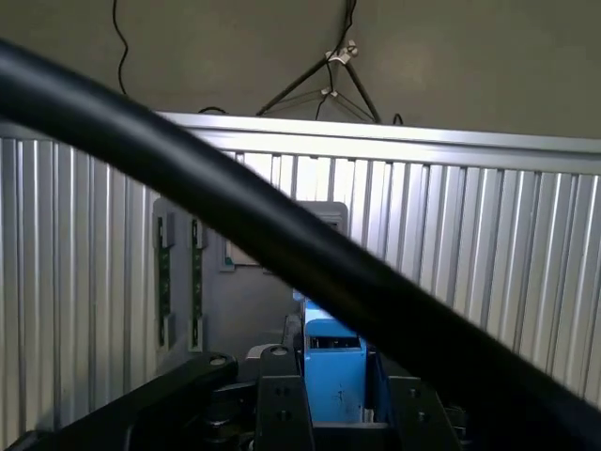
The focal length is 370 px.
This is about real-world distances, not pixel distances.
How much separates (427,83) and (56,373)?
1.251 m

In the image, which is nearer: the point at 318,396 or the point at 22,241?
the point at 318,396

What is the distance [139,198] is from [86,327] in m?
0.159

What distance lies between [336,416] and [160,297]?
0.314 m

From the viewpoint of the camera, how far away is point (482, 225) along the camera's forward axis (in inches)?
15.78

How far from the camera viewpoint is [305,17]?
1195 millimetres

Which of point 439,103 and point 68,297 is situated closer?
point 68,297

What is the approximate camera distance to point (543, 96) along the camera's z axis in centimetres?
122.0

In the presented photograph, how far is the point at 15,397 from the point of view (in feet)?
1.382

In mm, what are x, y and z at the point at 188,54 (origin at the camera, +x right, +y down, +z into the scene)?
(-367, -576, 1204)

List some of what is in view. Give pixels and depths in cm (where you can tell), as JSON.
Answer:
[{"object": "disk", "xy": [334, 362], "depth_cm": 11.6}, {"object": "black cable", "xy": [235, 216]}]

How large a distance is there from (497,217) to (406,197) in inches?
4.07

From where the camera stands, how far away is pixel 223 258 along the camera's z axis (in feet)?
1.271

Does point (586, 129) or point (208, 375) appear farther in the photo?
point (586, 129)

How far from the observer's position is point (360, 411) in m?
0.117

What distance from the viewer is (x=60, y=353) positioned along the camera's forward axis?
0.415 metres

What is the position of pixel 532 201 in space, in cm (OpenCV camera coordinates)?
(25.5, -3.1, 40.1)

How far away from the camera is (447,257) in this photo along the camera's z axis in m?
0.404
